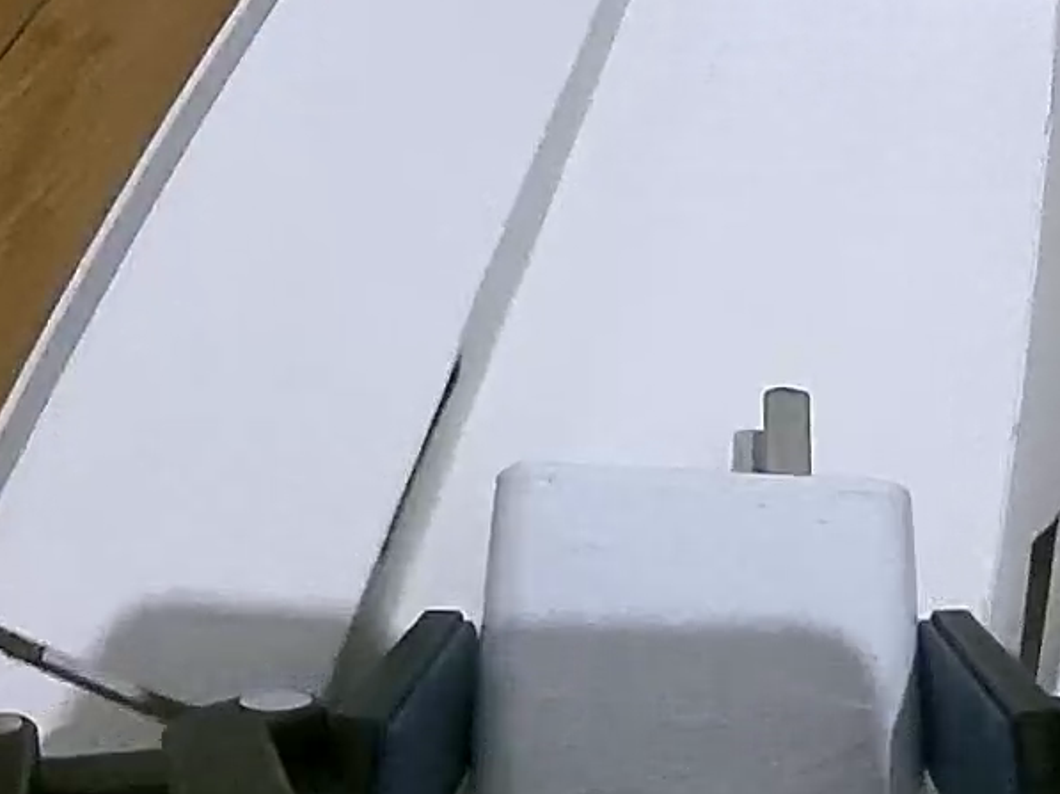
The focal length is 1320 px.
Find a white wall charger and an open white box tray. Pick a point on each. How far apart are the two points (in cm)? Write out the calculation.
White wall charger: at (702, 654), depth ≈ 13.8 cm
Open white box tray: at (355, 158), depth ≈ 15.8 cm
Offset across the image ≈ 7.1 cm
Depth offset = 15.8 − 13.8 = 2.0 cm
Straight-line distance = √(offset across the image² + depth offset²) = √(7.1² + 2.0²) = 7.4 cm
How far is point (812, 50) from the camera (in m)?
0.221
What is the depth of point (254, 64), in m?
0.161
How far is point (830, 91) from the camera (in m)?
0.216
